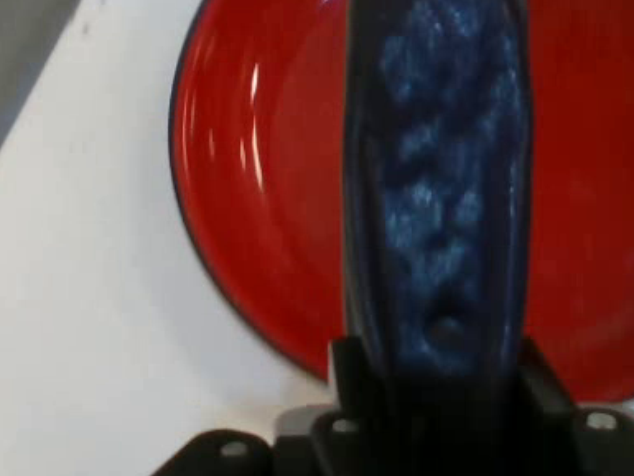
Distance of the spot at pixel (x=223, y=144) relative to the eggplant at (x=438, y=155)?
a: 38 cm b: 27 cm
b
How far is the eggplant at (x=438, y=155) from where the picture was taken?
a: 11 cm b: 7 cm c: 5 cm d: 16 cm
d
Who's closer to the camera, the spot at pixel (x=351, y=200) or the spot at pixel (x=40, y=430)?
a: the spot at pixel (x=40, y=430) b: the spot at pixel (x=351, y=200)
b
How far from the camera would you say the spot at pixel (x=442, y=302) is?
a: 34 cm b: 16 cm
b
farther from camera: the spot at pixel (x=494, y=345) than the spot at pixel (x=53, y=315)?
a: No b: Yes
a
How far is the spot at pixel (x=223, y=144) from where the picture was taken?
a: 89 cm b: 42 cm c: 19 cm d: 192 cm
b
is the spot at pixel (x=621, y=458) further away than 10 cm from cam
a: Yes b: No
a
